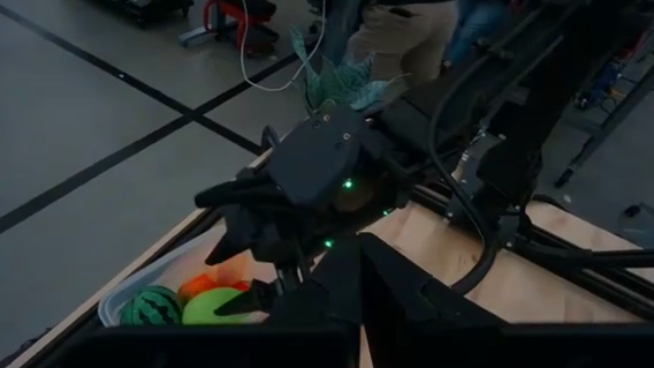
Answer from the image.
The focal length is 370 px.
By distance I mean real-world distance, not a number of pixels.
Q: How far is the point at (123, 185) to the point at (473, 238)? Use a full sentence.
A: A straight line from the point at (123, 185) to the point at (473, 238) would be 1.58 metres long.
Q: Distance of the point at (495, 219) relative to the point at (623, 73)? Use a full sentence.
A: Measured point to point, the point at (623, 73) and the point at (495, 219) are 3.55 metres apart.
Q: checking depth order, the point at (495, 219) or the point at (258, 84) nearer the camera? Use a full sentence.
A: Looking at the point at (495, 219) and the point at (258, 84), the camera sits closer to the point at (495, 219).
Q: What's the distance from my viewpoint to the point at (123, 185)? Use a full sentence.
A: From the lens, the point at (123, 185) is about 1.69 metres away.
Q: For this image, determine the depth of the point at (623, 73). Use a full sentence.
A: The point at (623, 73) appears at a camera distance of 3.19 metres.
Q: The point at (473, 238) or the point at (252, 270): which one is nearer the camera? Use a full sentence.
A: Of the point at (473, 238) and the point at (252, 270), the shallower in depth is the point at (252, 270).
